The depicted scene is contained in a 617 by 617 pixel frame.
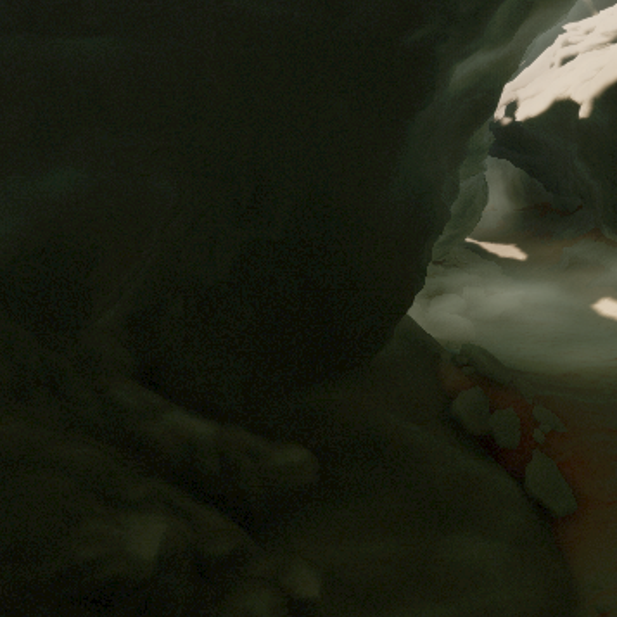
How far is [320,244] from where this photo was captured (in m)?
11.9

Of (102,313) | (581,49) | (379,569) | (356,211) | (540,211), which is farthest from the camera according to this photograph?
(540,211)

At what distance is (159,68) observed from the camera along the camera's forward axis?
43.6 ft

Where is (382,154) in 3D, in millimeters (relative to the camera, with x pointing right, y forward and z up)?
(1685, 11837, 3432)

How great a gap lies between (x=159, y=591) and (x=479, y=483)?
6.35 m

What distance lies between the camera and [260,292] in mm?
11937

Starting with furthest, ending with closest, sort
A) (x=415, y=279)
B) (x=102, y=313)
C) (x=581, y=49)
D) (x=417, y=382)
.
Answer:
(x=581, y=49) → (x=417, y=382) → (x=415, y=279) → (x=102, y=313)

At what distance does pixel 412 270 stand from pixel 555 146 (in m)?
25.0

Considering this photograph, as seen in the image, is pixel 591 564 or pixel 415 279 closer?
pixel 591 564

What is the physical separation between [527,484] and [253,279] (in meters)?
7.21

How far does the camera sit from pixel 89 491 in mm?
8654

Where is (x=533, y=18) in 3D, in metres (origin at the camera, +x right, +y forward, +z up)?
(6.44, 14.40, 8.33)

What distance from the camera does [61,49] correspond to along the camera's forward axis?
1309cm

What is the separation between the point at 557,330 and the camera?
818 inches

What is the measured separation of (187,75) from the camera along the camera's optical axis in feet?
42.6

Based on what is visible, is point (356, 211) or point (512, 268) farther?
point (512, 268)

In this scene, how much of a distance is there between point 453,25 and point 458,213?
15.3m

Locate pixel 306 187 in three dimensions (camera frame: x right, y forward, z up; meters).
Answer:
(0.02, 11.84, 2.65)

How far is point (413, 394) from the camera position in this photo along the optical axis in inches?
521

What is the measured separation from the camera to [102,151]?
11.5m

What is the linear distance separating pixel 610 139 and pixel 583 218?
513 inches

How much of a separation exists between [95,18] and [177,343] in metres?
9.22

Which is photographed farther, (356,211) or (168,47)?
(168,47)
